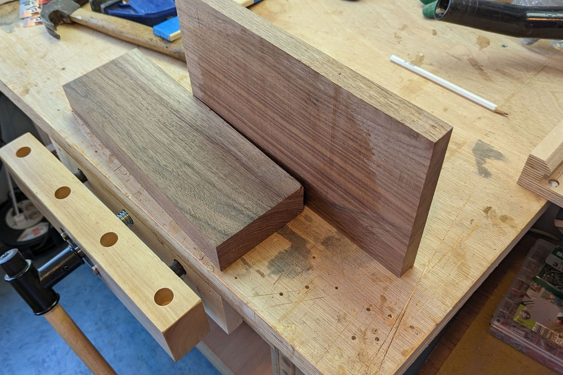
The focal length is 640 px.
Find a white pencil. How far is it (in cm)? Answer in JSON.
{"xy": [447, 84], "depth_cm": 92.3}
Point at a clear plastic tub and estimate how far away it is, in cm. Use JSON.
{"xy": [529, 336], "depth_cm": 95.0}
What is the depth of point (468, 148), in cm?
85.7
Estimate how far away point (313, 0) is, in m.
1.11
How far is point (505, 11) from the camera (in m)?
0.90
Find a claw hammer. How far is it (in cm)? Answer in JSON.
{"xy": [103, 23], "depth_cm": 107.5}
